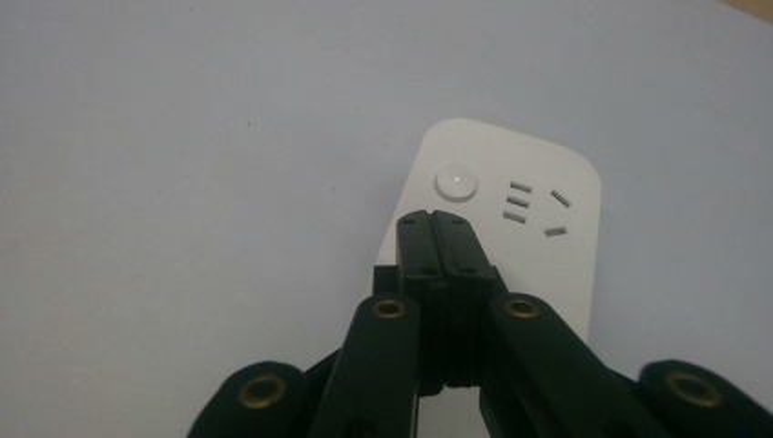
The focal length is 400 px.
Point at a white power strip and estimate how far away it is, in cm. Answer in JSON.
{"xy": [493, 176], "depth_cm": 13.9}
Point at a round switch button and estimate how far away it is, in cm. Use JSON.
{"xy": [454, 177], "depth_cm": 13.5}
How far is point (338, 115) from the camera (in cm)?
18.4
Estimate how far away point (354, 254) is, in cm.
15.3
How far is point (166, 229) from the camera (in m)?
0.154
